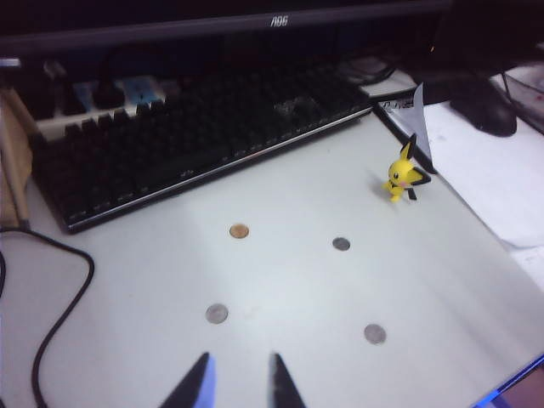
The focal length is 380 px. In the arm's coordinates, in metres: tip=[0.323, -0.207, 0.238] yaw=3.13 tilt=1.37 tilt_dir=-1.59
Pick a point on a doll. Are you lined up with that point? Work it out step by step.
Doll: pixel (401, 175)
Where the gripper would land if lowered straight down: below the image
Offset right in the image ≈ 0.151 m
Offset up in the image ≈ 0.313 m
Image right, in the arm's axes = (cos(yaw), sin(yaw)) = (cos(3.13), sin(3.13)) = (-1.000, 0.012)
Image up, in the arm's axes = (-sin(yaw), cos(yaw)) = (-0.012, -1.000)
Move = offset right × image right + offset up × image up = 0.151 × (-1.000, 0.012) + 0.313 × (-0.012, -1.000) = (-0.155, -0.311) m
Target = tip + move = (0.323, -0.207) + (-0.155, -0.311) = (0.168, -0.518) m
Distance to move = √((-0.155)² + (-0.311)²) = 0.347 m
Lined up (within 0.02 m)? 0.347 ≥ 0.02, so no
